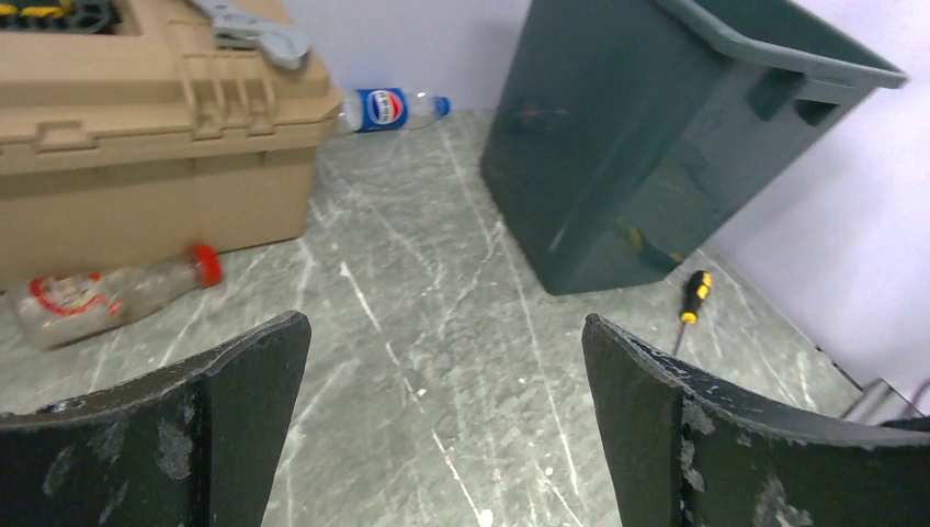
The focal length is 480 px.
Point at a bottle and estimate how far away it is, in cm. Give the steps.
Pixel: (385, 109)
Endpoints: (391, 88), (394, 128)
Apparent size = sqrt((394 - 391)^2 + (128 - 88)^2) = 40 px
True size: about 5.7 cm
Depth = focal length * true size / apparent size = 480 * 5.7 / 40 = 68.4 cm
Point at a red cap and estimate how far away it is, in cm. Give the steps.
Pixel: (204, 255)
Endpoints: (201, 244), (214, 284)
Apparent size = sqrt((214 - 201)^2 + (284 - 244)^2) = 42 px
True size: about 3.9 cm
Depth = focal length * true size / apparent size = 480 * 3.9 / 42 = 44.6 cm
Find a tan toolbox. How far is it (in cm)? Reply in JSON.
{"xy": [162, 132], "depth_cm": 33.3}
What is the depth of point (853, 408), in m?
0.64
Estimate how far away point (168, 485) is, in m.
0.08
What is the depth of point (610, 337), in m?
0.12
